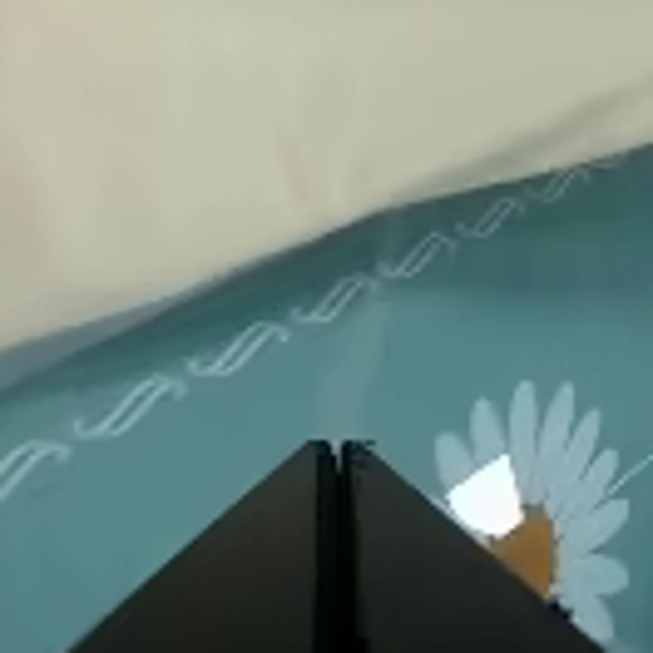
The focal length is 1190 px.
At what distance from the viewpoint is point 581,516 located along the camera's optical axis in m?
0.41

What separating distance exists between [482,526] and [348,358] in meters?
0.08

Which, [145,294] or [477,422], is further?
[477,422]

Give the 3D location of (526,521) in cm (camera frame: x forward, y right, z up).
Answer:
(39.6, 6.7, -6.5)

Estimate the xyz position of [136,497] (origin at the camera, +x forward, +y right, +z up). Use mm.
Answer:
(300, -48, -43)

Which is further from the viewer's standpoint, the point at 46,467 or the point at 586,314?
the point at 586,314

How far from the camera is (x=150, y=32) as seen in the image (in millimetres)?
291

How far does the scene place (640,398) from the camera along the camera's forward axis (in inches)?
17.11

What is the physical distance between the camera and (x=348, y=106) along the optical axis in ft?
1.10

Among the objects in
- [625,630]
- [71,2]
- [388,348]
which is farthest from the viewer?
[625,630]

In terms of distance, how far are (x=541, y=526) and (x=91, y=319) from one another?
0.18 m

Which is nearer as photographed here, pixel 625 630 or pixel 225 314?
pixel 225 314

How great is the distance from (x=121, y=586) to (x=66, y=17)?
0.14m

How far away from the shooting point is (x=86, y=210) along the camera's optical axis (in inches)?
11.21

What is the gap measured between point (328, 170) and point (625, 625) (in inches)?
8.47

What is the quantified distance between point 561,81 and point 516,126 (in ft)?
0.09

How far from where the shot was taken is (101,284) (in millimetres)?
289

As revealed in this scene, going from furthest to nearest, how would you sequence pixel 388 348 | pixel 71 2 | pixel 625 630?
pixel 625 630
pixel 388 348
pixel 71 2

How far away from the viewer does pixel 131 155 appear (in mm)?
291

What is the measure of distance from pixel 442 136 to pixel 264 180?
69 mm

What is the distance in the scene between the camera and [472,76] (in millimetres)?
366

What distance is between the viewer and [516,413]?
390mm

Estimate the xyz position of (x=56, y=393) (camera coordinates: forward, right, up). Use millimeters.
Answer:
(285, -64, -16)
